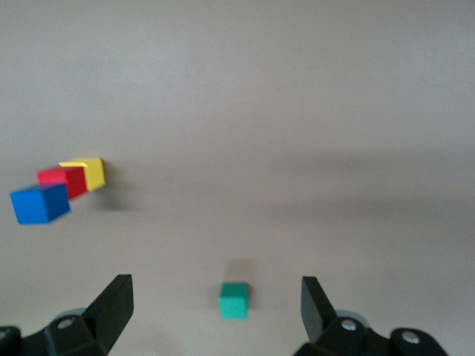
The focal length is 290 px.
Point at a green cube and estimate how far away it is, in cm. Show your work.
Position in the image: (234, 300)
Edges: (219, 301), (249, 301)
Size in the image = 249 - 219 = 30 px
Real size ≈ 5.6 cm
Depth = focal length × real size / size in the image = 290 × 5.6 / 30 = 54.1 cm
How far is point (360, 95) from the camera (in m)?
0.464
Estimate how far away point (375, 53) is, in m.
0.446
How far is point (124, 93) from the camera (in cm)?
50.0
